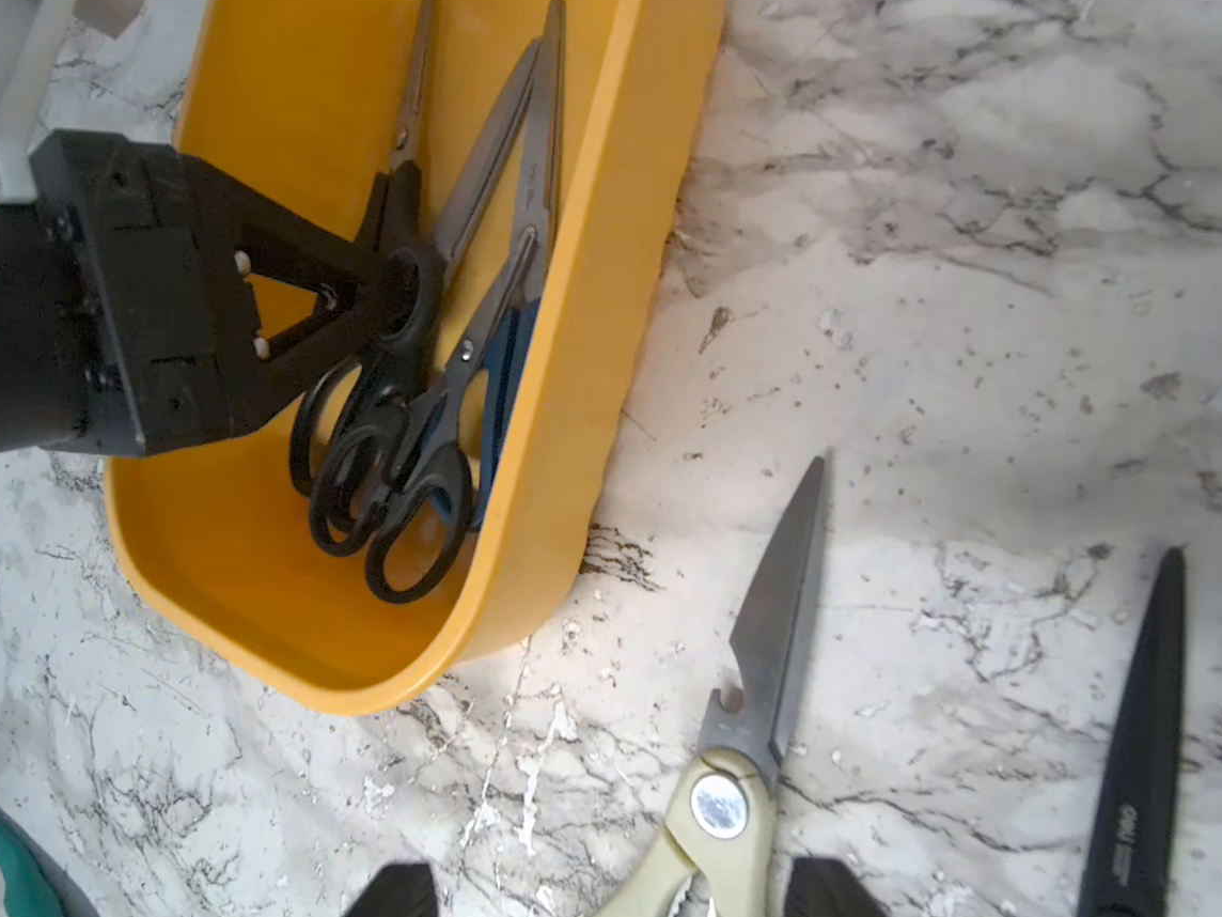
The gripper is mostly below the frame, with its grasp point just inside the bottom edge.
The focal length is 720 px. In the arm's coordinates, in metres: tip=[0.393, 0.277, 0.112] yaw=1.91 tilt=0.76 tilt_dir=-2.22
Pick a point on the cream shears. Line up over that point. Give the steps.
Cream shears: at (719, 808)
Where the gripper would land: (773, 772)
Offset right in the picture ≈ -0.013 m
Offset up in the picture ≈ -0.009 m
Picture right, in the arm's axes = (cos(yaw), sin(yaw)) = (cos(1.91), sin(1.91)) = (-0.333, 0.943)
Picture up, in the arm's axes = (-sin(yaw), cos(yaw)) = (-0.943, -0.333)
Move = offset right * picture right + offset up * picture up = -0.013 * (-0.333, 0.943) + (-0.009) * (-0.943, -0.333) = (0.013, -0.009) m
New position = tip + move = (0.393, 0.277) + (0.013, -0.009) = (0.406, 0.268) m
Distance to move = sqrt(0.013^2 + (-0.009)^2) = 0.016 m
Lined up before the move (within 0.02 m)? 0.016 < 0.02, so yes
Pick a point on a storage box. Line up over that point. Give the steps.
Storage box: at (224, 530)
Where the gripper would land: (773, 772)
Offset right in the picture ≈ -0.166 m
Offset up in the picture ≈ 0.061 m
Picture right, in the arm's axes = (cos(yaw), sin(yaw)) = (cos(1.91), sin(1.91)) = (-0.333, 0.943)
Picture up, in the arm's axes = (-sin(yaw), cos(yaw)) = (-0.943, -0.333)
Move = offset right * picture right + offset up * picture up = -0.166 * (-0.333, 0.943) + 0.061 * (-0.943, -0.333) = (-0.002, -0.177) m
New position = tip + move = (0.393, 0.277) + (-0.002, -0.177) = (0.391, 0.100) m
Distance to move = sqrt((-0.002)^2 + (-0.177)^2) = 0.177 m
Lined up before the move (within 0.02 m)? 0.177 >= 0.02, so no
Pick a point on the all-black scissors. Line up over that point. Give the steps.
All-black scissors: at (1136, 808)
Where the gripper would land: (773, 772)
Offset right in the picture ≈ 0.076 m
Offset up in the picture ≈ 0.001 m
Picture right, in the arm's axes = (cos(yaw), sin(yaw)) = (cos(1.91), sin(1.91)) = (-0.333, 0.943)
Picture up, in the arm's axes = (-sin(yaw), cos(yaw)) = (-0.943, -0.333)
Move = offset right * picture right + offset up * picture up = 0.076 * (-0.333, 0.943) + 0.001 * (-0.943, -0.333) = (-0.026, 0.071) m
New position = tip + move = (0.393, 0.277) + (-0.026, 0.071) = (0.367, 0.348) m
Distance to move = sqrt((-0.026)^2 + 0.071^2) = 0.076 m
Lined up before the move (within 0.02 m)? 0.076 >= 0.02, so no
